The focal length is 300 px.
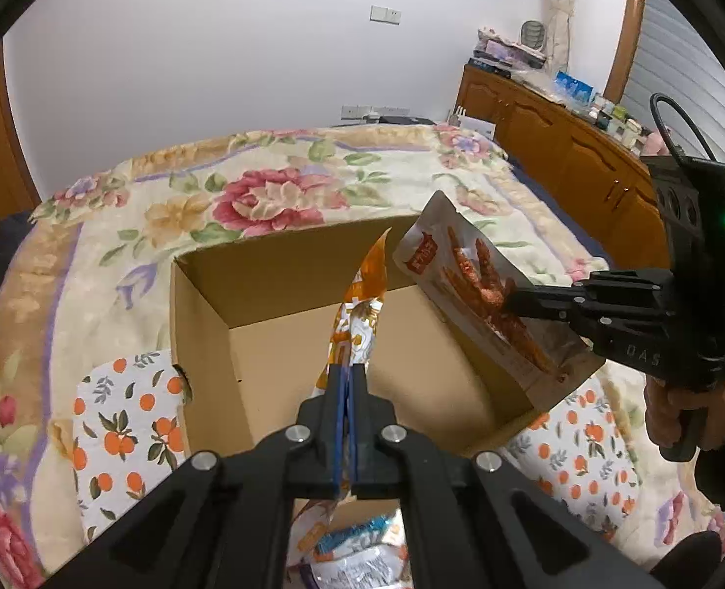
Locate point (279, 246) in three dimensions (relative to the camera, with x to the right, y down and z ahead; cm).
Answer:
(-7.8, -4.5, 27.7)

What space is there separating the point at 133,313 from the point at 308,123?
57.70 inches

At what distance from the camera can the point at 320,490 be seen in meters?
0.066

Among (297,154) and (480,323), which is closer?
(480,323)

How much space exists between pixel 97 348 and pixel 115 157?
1.403 metres

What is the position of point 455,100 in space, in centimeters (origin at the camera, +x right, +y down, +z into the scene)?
(62.4, -126.8, 162.0)

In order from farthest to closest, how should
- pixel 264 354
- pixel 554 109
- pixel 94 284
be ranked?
1. pixel 554 109
2. pixel 94 284
3. pixel 264 354

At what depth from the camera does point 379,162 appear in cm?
70.7

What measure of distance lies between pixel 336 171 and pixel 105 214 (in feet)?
1.762

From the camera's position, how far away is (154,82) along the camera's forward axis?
0.881 meters

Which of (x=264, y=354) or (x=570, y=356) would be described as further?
(x=264, y=354)

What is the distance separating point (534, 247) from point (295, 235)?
0.548 metres

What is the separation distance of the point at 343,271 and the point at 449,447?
23.0 cm

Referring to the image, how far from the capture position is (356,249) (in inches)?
12.71

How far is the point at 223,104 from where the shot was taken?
1.156 metres

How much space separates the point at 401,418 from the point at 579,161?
1410 mm

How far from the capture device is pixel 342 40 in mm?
1117

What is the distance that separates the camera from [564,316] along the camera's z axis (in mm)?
149

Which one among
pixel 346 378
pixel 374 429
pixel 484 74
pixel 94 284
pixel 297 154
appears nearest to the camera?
pixel 374 429

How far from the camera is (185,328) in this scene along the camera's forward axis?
0.210 meters

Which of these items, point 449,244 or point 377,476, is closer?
point 377,476

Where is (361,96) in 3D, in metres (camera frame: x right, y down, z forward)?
(0.004, -1.108, 1.429)

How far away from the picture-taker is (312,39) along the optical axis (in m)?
1.067
